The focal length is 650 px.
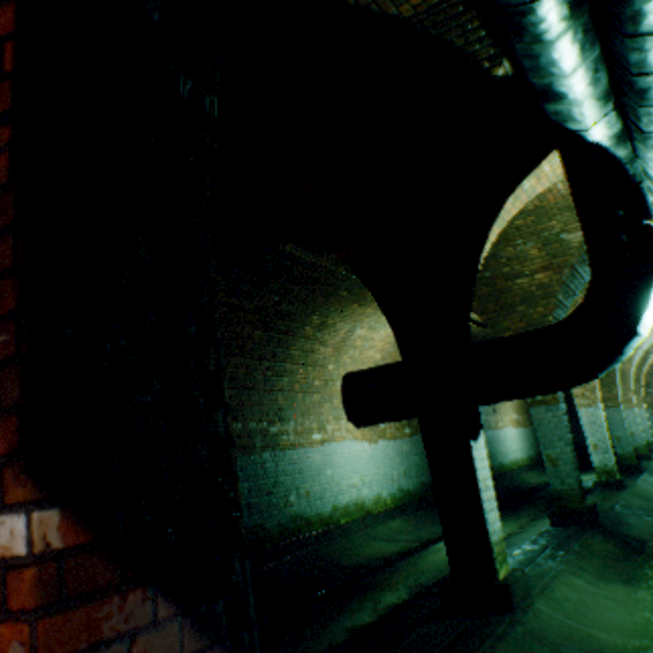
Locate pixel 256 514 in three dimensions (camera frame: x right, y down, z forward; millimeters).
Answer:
(-1219, 3196, 11202)

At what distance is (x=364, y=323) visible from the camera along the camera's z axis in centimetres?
1381

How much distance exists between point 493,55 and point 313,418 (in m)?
9.62

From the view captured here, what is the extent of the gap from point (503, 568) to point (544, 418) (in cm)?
493

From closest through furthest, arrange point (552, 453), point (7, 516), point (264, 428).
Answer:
1. point (7, 516)
2. point (552, 453)
3. point (264, 428)

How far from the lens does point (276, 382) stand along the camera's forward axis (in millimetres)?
12302

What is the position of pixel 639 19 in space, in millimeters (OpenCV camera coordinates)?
(1685, -1662, 3509)

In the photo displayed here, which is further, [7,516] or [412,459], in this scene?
[412,459]

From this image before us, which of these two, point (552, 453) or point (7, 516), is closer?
point (7, 516)

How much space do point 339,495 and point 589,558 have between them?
267 inches

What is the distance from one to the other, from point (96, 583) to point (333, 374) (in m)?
12.9

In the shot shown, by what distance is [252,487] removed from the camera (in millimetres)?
11269

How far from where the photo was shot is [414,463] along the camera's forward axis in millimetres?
17871

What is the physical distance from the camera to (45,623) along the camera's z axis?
118 centimetres

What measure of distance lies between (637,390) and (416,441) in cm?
1422

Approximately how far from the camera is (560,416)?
1034 cm

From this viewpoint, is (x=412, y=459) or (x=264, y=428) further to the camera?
(x=412, y=459)

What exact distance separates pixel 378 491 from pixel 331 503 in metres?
2.32

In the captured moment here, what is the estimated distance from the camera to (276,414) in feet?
40.5

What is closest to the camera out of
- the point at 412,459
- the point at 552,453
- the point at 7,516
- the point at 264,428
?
the point at 7,516

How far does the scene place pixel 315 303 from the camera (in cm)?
1173

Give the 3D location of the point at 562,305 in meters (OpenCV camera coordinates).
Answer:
(3.84, -0.36, 10.77)

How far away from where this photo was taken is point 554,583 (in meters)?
6.48
